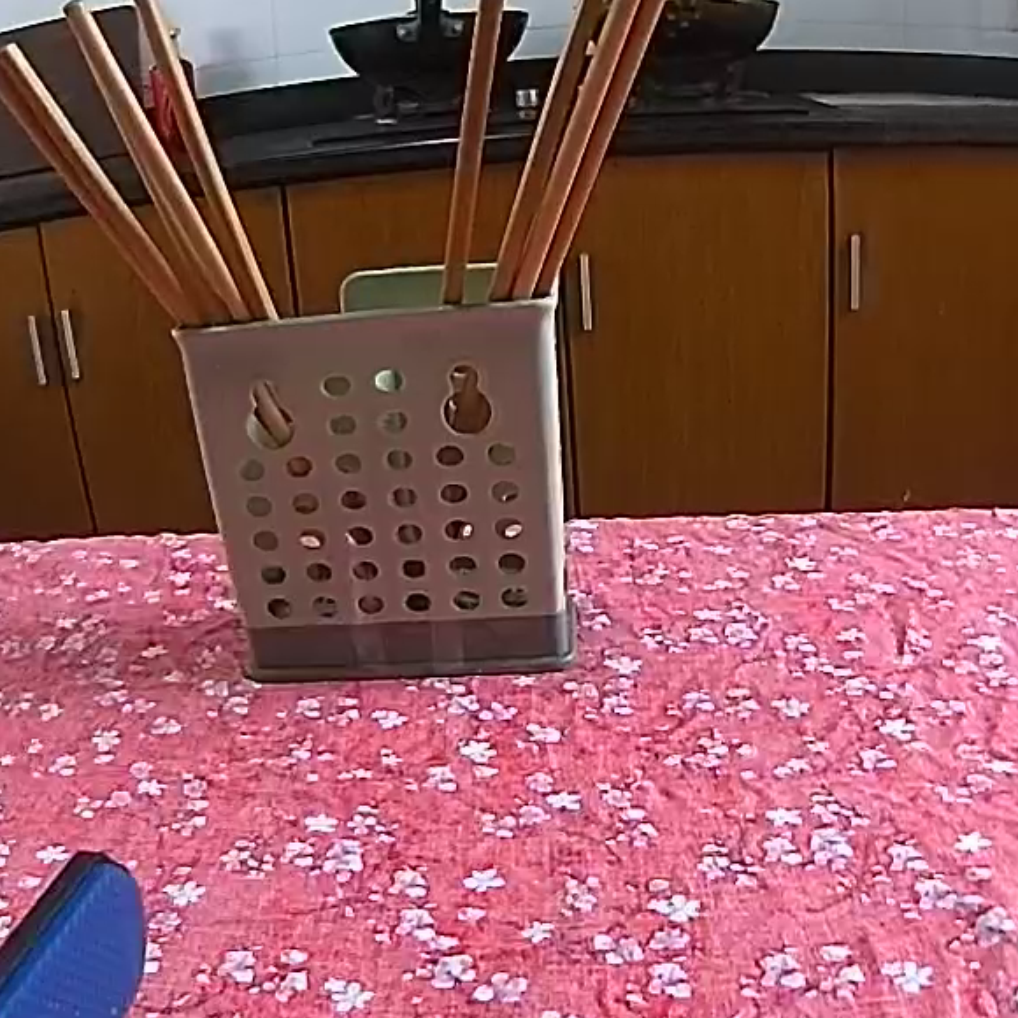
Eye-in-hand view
Query: Determine whether the perforated holder is wider than 6.7 centimeters. Answer yes or no.
Result: yes
Query: From the camera's point of view, is the chopstick @ (x=555, y=129) or the perforated holder farther away?
Result: the perforated holder
